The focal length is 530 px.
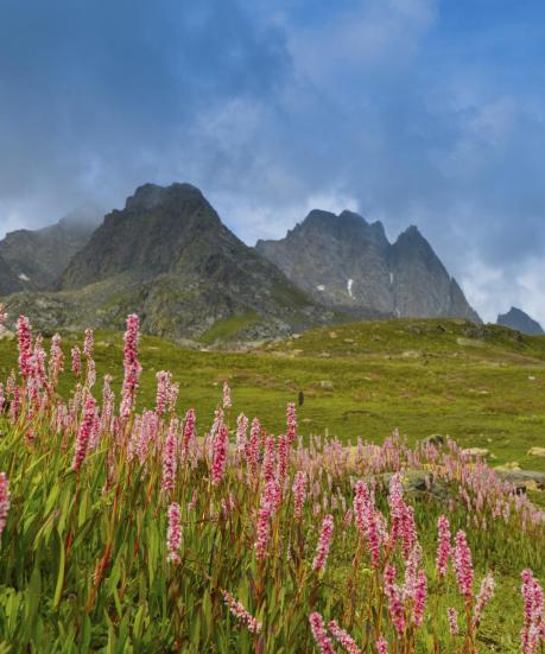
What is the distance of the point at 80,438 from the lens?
10.2 ft

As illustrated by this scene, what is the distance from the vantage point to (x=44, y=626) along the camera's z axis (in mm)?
3125

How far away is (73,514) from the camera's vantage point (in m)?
3.26

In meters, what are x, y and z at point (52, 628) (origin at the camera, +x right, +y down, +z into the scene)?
(-1.31, 1.80, 3.08)

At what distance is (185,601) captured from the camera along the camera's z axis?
369 centimetres

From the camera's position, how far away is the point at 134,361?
333 cm

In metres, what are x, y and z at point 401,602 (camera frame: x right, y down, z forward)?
(0.72, 1.55, 2.92)

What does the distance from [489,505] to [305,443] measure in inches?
507

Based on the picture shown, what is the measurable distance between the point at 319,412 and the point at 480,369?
3666 cm

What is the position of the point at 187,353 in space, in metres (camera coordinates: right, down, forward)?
(-8.97, 2.81, 54.92)

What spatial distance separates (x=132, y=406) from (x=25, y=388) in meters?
1.80

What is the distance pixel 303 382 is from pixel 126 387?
1678 inches

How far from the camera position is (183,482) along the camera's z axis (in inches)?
197

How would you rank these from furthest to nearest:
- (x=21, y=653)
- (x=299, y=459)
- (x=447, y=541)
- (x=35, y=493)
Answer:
1. (x=299, y=459)
2. (x=35, y=493)
3. (x=447, y=541)
4. (x=21, y=653)

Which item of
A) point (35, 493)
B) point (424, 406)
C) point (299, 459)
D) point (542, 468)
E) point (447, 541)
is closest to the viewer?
point (447, 541)

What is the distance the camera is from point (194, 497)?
4946 millimetres

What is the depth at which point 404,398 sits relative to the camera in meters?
41.9

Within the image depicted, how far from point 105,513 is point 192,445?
11.7 feet

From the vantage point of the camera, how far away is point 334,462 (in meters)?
12.7

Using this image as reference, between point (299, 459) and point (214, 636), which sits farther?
point (299, 459)

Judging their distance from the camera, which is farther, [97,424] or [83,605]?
[97,424]

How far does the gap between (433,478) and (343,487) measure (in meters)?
2.18

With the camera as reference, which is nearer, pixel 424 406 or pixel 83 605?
pixel 83 605
